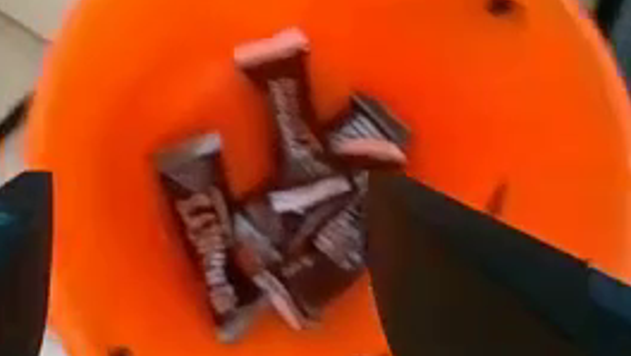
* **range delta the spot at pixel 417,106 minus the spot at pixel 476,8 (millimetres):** 75
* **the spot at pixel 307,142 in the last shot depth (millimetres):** 338
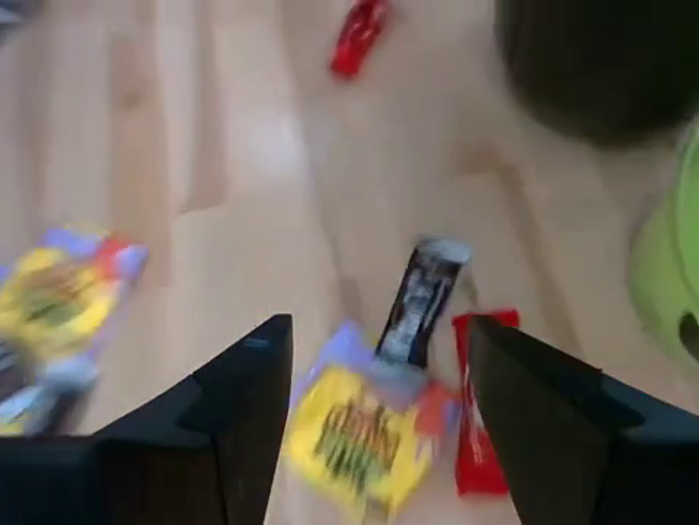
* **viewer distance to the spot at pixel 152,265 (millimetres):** 297
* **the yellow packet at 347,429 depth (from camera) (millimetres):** 245
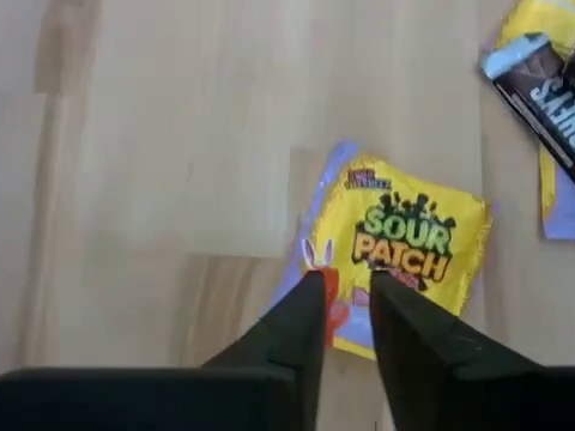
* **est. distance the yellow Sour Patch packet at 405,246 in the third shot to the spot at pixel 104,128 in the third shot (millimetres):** 135
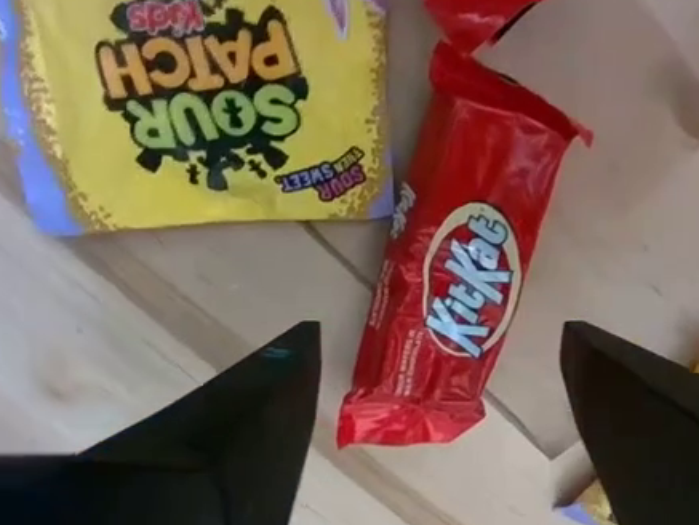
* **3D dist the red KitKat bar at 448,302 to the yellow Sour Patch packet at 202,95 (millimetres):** 68
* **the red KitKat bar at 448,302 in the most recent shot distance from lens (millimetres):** 116
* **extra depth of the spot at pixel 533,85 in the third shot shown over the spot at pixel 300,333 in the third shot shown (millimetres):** 96
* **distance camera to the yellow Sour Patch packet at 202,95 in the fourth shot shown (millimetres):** 110
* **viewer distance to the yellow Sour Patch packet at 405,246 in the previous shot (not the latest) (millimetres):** 156
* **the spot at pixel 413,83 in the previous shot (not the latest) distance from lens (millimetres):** 176
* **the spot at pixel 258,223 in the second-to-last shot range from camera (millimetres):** 164
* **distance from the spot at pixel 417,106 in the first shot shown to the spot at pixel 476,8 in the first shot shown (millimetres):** 80
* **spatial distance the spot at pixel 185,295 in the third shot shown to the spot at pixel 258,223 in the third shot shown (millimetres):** 41
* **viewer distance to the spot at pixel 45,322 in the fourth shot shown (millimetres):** 138
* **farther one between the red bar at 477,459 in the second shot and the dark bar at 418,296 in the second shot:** dark bar
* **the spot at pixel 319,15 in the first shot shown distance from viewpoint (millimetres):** 326
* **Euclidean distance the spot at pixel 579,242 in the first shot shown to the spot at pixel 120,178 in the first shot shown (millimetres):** 168
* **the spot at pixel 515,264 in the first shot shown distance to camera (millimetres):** 84
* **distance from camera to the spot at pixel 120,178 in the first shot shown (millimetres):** 316
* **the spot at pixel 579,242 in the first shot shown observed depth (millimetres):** 262
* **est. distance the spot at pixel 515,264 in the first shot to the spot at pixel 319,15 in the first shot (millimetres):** 254
